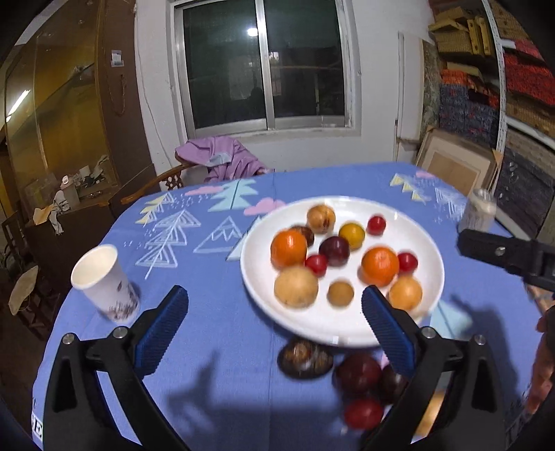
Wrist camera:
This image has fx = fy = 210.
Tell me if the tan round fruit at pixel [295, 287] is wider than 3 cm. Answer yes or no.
yes
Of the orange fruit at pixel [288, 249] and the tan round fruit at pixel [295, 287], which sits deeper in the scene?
Of the orange fruit at pixel [288, 249] and the tan round fruit at pixel [295, 287], the more remote from the camera is the orange fruit.
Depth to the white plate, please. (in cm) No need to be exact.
The scene depth at the white plate is 19 cm.
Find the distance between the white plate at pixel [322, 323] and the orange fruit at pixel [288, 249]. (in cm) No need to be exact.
Measured point to point, the white plate at pixel [322, 323] and the orange fruit at pixel [288, 249] are 9 cm apart.
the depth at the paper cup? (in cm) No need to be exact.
From the viewpoint of this photo, the paper cup is 17 cm away.
